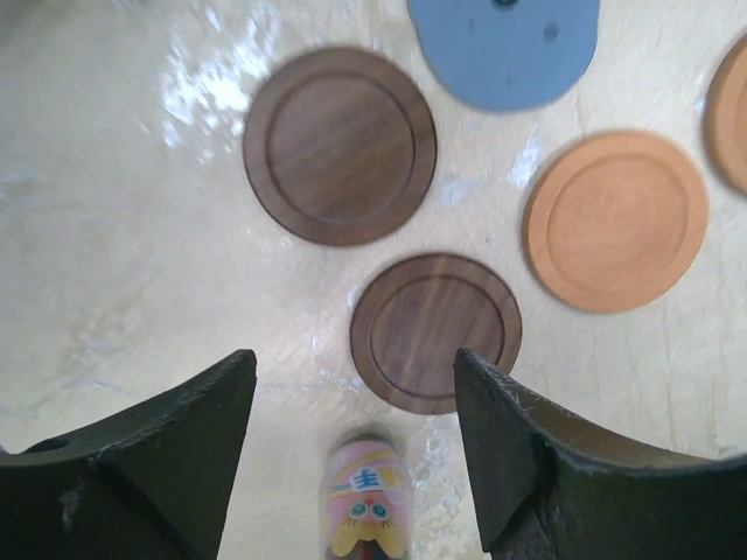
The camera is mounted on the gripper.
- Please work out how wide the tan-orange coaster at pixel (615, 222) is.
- My estimate is 9.0 cm.
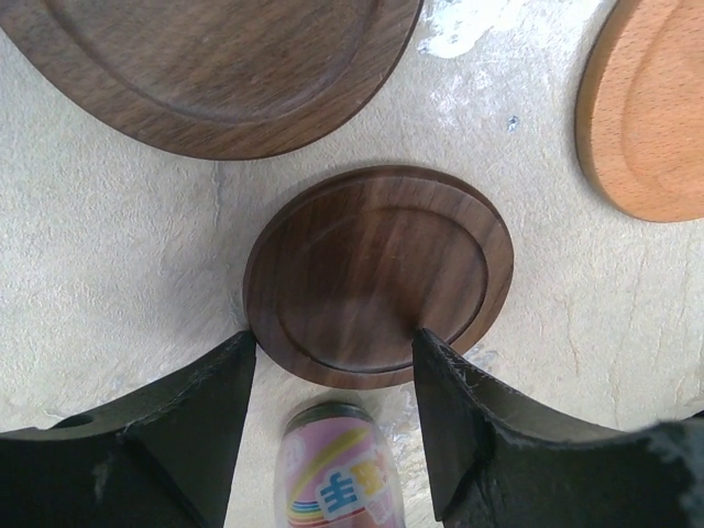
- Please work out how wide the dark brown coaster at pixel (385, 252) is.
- My estimate is 8.5 cm.
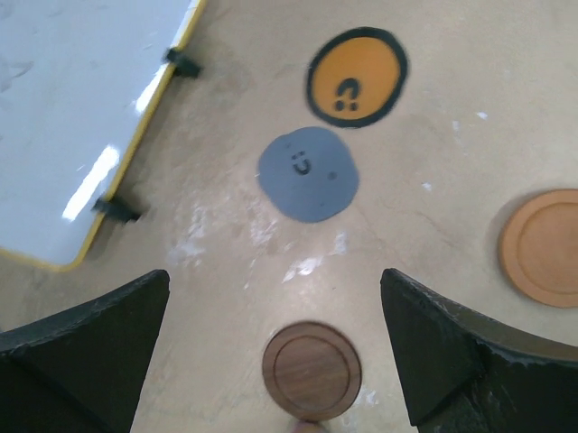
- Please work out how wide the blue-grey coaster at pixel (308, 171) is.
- My estimate is 8.1 cm.
